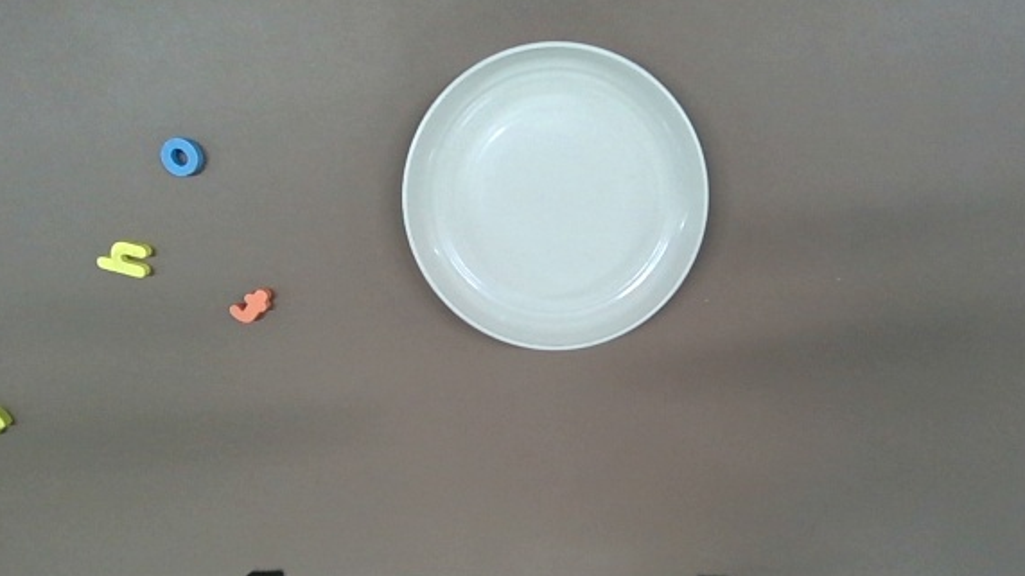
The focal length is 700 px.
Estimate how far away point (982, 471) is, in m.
0.53
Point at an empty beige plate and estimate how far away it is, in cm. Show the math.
Pixel: (555, 196)
Edge pixels: (555, 42), (555, 350)
Span in pixels = 350 - 42 = 308 px
Actual span ~ 20.0 cm
Depth = focal length * actual span / span in pixels = 700 * 20.0 / 308 = 45.5 cm
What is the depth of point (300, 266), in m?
0.49
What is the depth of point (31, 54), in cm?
44.8
